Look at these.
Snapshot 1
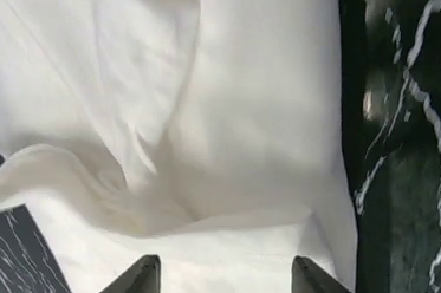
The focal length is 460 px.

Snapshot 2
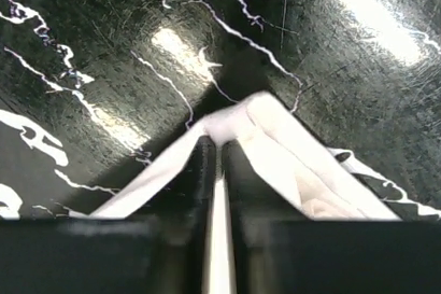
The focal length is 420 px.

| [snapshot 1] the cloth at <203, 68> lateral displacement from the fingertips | left 0.7cm |
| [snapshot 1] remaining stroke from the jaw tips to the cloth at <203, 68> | 5.3cm |
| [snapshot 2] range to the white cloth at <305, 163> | 16.6cm |
